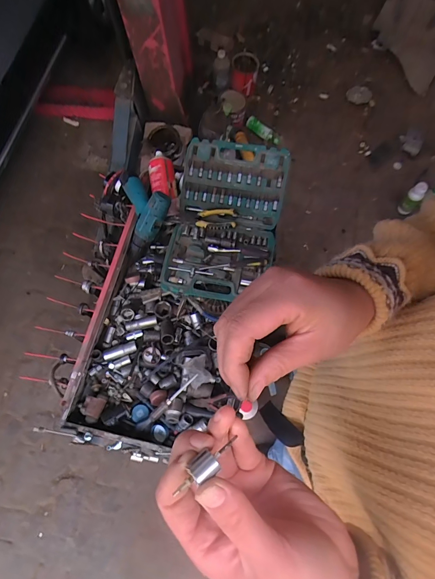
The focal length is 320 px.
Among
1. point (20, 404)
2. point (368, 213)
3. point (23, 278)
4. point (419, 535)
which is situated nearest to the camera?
point (419, 535)

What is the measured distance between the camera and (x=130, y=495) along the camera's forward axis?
1257 mm

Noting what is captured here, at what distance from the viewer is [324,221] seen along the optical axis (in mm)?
1608

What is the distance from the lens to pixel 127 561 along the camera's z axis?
119.6 centimetres

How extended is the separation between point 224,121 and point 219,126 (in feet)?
0.145

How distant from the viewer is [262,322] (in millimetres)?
195

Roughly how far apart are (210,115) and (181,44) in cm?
26.6

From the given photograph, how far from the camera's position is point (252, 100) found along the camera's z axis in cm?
159.5

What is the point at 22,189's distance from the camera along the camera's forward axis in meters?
1.595

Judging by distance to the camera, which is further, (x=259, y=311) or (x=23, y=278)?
(x=23, y=278)

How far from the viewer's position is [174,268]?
2.491 ft

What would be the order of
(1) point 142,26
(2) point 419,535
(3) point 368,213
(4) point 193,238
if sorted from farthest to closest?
(3) point 368,213
(1) point 142,26
(4) point 193,238
(2) point 419,535

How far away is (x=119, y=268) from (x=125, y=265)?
0.022 meters

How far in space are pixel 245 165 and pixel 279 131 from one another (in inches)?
42.45

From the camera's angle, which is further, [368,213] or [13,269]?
[368,213]

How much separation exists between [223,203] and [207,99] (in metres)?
1.040

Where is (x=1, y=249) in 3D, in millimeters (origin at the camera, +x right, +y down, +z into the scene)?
(-997, -186, 1526)

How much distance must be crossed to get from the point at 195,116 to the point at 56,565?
1.902 m

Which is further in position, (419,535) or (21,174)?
(21,174)

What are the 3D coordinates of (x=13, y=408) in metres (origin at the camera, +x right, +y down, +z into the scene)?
(-0.826, 0.482, 1.323)

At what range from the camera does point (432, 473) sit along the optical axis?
203 mm

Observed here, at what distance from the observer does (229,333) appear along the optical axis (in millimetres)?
198

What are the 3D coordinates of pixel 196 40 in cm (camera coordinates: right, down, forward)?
(-9.8, -116.3, 153.7)
